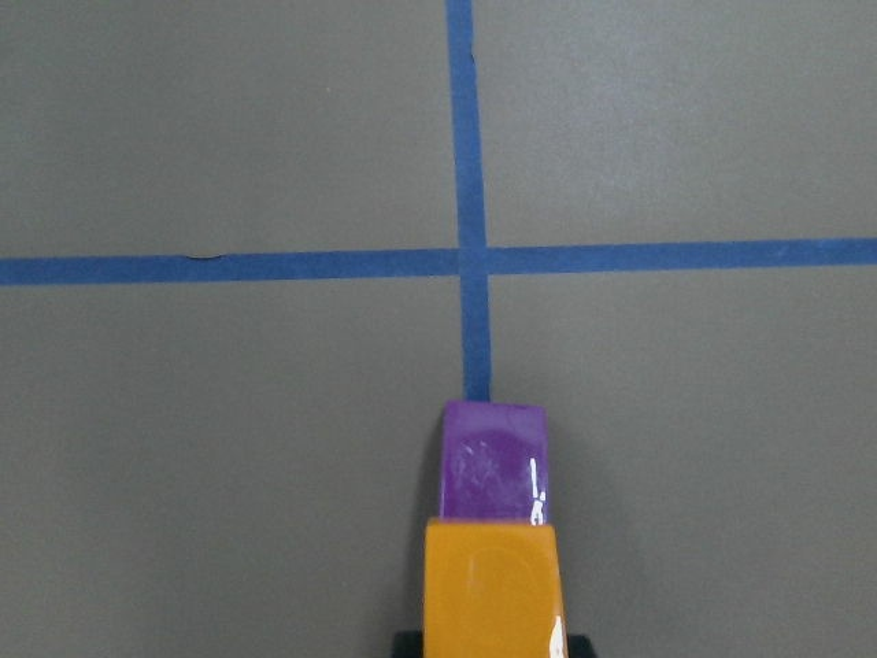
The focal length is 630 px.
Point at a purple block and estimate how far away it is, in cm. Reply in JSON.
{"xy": [493, 459], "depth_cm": 18.0}
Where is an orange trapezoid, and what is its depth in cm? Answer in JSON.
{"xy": [493, 584], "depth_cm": 14.8}
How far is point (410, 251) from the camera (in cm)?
22.3
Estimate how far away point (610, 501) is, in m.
0.208
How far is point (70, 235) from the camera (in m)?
0.224
